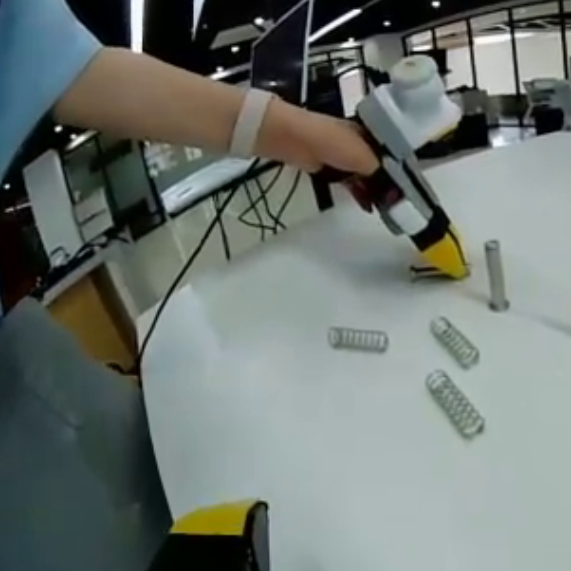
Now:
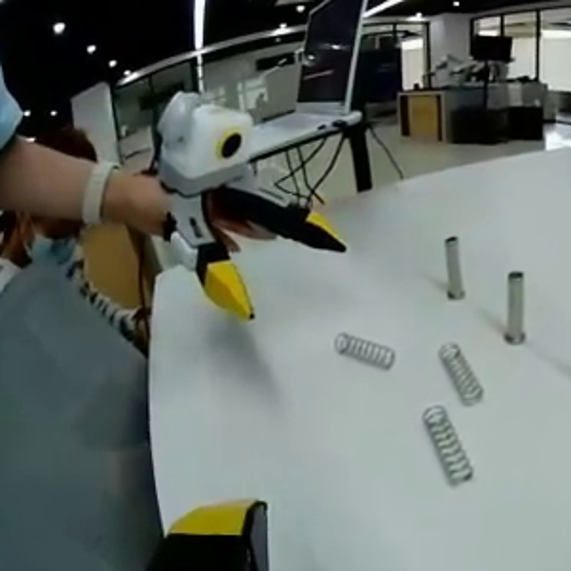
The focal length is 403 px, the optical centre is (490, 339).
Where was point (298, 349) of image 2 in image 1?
[291, 351]
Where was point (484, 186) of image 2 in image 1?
[444, 186]
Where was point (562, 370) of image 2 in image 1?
[549, 325]
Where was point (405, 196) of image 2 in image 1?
hidden
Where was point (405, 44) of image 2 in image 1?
[341, 71]
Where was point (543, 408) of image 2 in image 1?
[539, 359]
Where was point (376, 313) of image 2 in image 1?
[362, 307]
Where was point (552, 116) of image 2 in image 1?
[496, 121]
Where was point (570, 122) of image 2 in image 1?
[513, 124]
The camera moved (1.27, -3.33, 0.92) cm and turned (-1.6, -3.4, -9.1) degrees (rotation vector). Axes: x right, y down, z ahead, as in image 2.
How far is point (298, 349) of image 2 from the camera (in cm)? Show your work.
Match in image 1: (291, 351)
Lens distortion: too large to triangulate
Depth ≈ 31.3 cm
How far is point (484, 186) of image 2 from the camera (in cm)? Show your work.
Match in image 1: (444, 186)
Lens distortion: too large to triangulate
Depth ≈ 65.6 cm
